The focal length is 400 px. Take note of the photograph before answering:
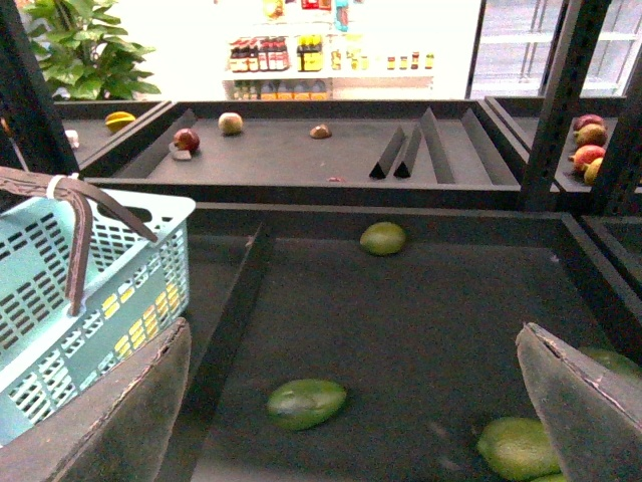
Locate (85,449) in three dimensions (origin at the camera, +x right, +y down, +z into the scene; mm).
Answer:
(-37, 32, 62)

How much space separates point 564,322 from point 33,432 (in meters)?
0.740

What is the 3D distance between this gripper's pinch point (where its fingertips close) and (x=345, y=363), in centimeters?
51.8

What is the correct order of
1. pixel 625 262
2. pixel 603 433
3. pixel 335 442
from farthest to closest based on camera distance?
1. pixel 625 262
2. pixel 335 442
3. pixel 603 433

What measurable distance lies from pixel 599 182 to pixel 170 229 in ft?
2.664

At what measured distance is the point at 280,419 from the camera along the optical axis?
1.593 ft

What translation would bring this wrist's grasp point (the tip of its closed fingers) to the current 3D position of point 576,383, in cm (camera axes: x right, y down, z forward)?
(4.3, 0.5, -2.1)

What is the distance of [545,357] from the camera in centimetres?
8.9

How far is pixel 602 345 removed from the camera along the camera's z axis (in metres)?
0.603

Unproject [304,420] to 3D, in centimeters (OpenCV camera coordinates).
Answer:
(-2.1, 21.2, 48.4)

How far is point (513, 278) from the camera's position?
2.462ft

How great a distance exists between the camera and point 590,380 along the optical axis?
77 mm

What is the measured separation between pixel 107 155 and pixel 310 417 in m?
0.935

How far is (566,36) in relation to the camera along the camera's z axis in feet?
2.136

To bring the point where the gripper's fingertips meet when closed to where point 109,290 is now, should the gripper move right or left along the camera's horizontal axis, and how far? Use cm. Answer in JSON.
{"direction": "left", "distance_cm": 24.4}

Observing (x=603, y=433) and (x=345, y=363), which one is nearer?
(x=603, y=433)

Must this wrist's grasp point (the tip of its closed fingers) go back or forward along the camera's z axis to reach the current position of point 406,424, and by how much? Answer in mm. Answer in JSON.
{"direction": "forward", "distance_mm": 406}

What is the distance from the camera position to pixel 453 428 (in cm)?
49.7

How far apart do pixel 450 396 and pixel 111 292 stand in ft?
1.466

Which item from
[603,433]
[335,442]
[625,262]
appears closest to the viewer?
[603,433]

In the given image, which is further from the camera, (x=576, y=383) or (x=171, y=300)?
(x=171, y=300)

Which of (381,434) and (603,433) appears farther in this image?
(381,434)

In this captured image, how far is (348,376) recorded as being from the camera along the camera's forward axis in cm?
57.4

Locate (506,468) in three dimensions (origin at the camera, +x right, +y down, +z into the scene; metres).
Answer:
(0.192, 0.232, 0.412)

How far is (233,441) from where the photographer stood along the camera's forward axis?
1.624ft

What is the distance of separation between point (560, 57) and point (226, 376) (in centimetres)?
75.1

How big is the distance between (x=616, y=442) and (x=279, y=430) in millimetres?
492
